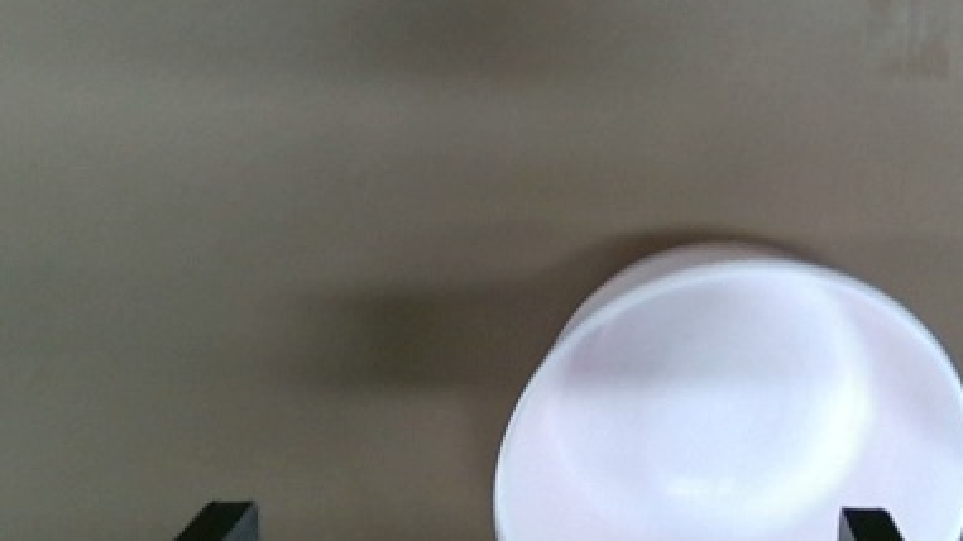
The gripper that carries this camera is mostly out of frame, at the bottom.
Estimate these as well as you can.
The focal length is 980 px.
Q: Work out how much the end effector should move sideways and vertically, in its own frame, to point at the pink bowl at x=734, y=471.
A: 1.7 in to the right; 1.5 in down
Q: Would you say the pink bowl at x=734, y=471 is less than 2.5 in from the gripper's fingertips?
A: No
